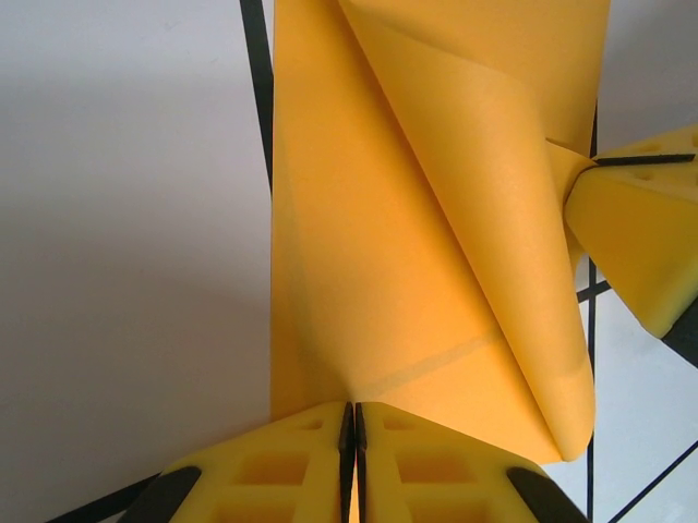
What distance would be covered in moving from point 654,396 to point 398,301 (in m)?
0.14

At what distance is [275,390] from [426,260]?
4.4cm

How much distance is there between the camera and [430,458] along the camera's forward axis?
0.07m

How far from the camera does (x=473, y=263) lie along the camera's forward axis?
10.0 centimetres

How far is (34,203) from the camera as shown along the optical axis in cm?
6.1

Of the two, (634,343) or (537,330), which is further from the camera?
(634,343)

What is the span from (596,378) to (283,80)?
0.14 meters

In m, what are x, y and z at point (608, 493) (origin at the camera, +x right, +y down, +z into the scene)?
(0.100, 0.088, 0.164)

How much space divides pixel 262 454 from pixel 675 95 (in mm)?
174

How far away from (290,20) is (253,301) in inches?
2.02

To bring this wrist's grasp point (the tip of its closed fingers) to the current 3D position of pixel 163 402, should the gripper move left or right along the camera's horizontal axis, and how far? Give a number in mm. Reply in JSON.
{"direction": "left", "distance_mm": 33}

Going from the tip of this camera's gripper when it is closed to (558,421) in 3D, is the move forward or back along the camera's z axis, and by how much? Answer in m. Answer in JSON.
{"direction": "forward", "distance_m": 0.030}

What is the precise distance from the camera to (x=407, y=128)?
84mm

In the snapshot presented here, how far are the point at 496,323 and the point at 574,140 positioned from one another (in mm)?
57

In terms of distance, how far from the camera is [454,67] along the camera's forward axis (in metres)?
0.07

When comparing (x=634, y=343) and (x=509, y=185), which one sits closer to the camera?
(x=509, y=185)

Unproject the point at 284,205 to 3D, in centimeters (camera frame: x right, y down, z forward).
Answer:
(-1.2, -1.1, 8.1)

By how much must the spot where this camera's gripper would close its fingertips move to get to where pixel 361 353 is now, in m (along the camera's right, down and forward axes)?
(0.002, -0.014, 0.001)

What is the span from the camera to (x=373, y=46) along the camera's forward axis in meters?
0.08

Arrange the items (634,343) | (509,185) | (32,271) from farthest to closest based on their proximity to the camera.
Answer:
1. (634,343)
2. (509,185)
3. (32,271)

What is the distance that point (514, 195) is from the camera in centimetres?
8.6

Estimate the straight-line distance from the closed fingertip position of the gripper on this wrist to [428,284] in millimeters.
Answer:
35

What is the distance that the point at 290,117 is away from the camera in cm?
7.9

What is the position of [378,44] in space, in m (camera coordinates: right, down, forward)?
(0.006, -0.039, 0.076)

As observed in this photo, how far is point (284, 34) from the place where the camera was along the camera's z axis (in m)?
0.08

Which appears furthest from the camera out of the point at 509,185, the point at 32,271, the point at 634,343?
the point at 634,343

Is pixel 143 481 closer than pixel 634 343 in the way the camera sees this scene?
Yes
